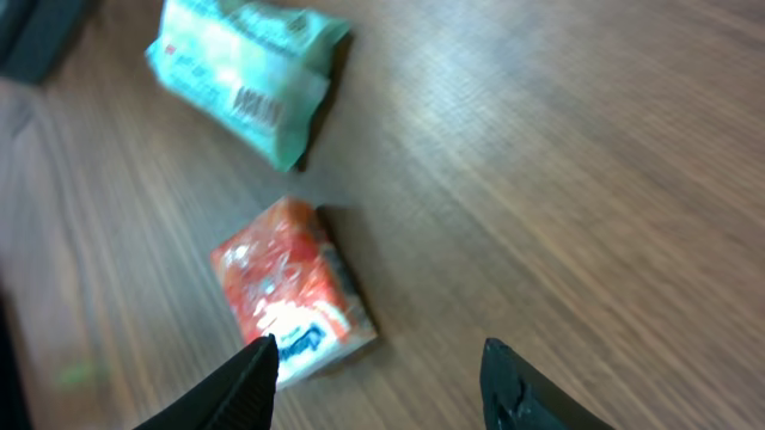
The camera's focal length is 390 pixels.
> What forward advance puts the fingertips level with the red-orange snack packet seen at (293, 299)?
Around 2.4 inches
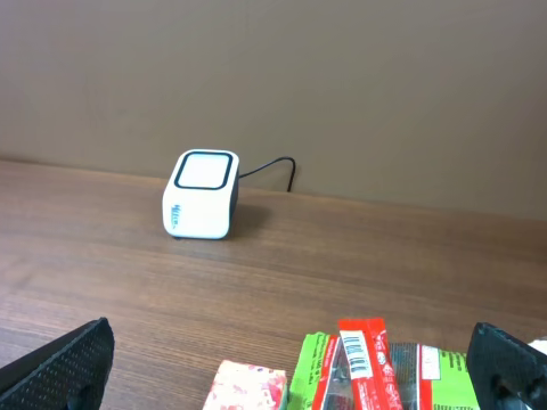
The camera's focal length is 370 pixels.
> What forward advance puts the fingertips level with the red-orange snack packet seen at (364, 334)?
Around 5.0 inches
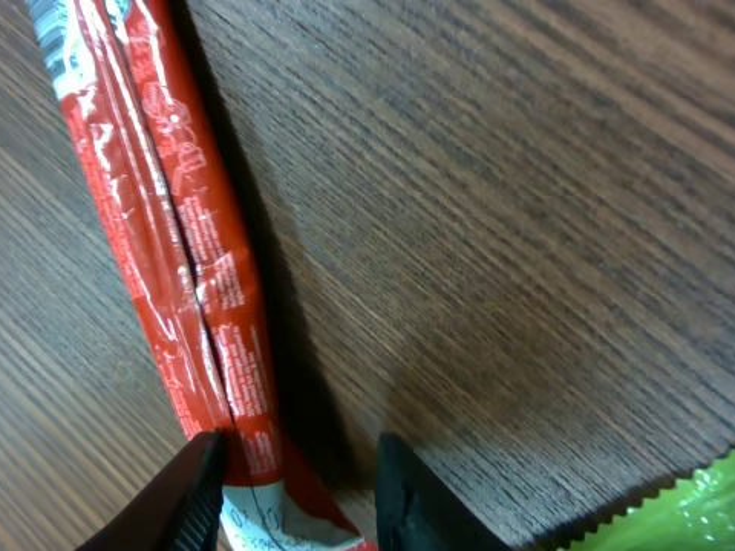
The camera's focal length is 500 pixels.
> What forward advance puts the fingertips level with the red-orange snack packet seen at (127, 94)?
Around 0.9 inches
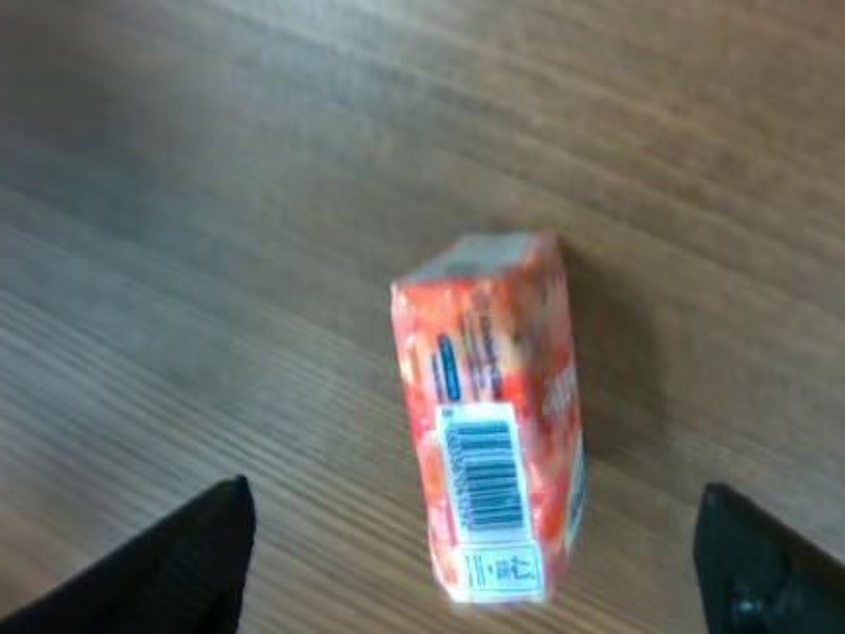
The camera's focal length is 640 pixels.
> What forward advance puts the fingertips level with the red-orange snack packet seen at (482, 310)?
Around 1.4 inches
